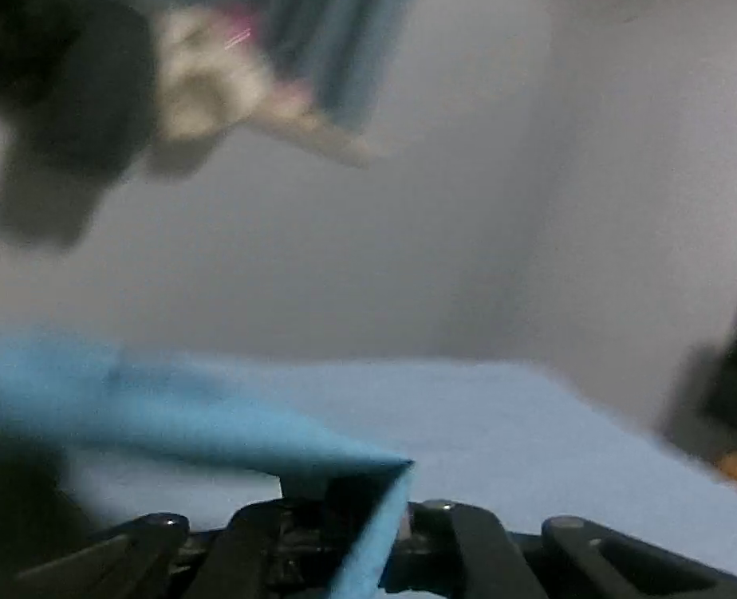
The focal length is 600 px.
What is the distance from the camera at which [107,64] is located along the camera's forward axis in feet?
3.401

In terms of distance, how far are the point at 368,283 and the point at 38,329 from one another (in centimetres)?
109.9

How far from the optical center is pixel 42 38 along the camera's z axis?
974mm

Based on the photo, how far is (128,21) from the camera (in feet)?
3.488

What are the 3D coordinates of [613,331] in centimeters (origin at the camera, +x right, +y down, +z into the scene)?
(85.9, 10.6, 194.7)

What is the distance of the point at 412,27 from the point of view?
1.783 metres

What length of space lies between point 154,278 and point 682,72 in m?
1.941

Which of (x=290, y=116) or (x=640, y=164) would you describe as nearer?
(x=290, y=116)

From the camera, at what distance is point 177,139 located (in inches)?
54.47

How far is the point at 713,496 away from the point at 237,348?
1.366 m

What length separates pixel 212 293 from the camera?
1.624m

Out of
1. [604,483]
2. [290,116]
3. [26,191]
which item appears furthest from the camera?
[290,116]

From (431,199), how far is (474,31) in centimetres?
64.3

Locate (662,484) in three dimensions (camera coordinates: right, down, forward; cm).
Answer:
(42.3, 26.1, 74.3)

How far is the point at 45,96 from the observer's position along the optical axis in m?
1.050

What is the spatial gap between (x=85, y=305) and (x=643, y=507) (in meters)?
1.296

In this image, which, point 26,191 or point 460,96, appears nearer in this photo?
point 26,191

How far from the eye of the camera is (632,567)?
7.5 cm

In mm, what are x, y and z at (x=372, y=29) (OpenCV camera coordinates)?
(18, -831, 1692)

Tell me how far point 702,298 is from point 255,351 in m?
1.470

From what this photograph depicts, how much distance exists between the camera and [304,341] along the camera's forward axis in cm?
193.0

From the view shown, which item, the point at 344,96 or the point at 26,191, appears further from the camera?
the point at 344,96

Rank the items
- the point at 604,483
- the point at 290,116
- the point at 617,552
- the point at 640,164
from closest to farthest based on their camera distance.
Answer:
the point at 617,552
the point at 604,483
the point at 290,116
the point at 640,164
